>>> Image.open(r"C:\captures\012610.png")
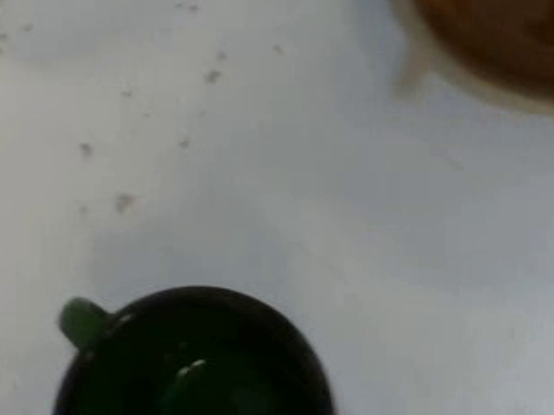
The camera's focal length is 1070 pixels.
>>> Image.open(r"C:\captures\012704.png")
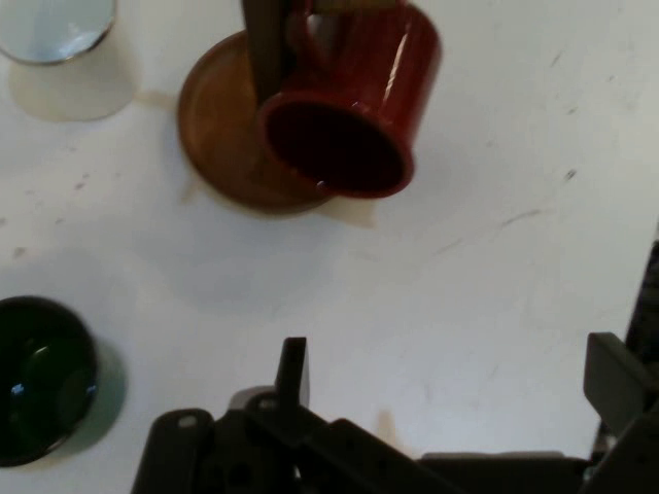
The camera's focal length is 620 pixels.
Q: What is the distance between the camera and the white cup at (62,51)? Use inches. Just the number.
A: 15.9
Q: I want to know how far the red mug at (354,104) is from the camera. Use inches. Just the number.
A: 13.2
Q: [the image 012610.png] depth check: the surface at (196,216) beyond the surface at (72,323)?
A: yep
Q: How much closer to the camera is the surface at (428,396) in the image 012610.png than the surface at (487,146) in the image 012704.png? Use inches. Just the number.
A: 2.9
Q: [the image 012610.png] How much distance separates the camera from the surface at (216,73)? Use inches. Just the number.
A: 17.3
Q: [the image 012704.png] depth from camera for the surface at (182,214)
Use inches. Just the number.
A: 17.8
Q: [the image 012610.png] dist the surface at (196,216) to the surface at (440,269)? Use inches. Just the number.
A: 3.9
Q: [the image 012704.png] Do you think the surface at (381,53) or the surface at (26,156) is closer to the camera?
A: surface at (381,53)
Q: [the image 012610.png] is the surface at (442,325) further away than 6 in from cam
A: yep
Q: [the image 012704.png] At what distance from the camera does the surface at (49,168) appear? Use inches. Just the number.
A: 18.2
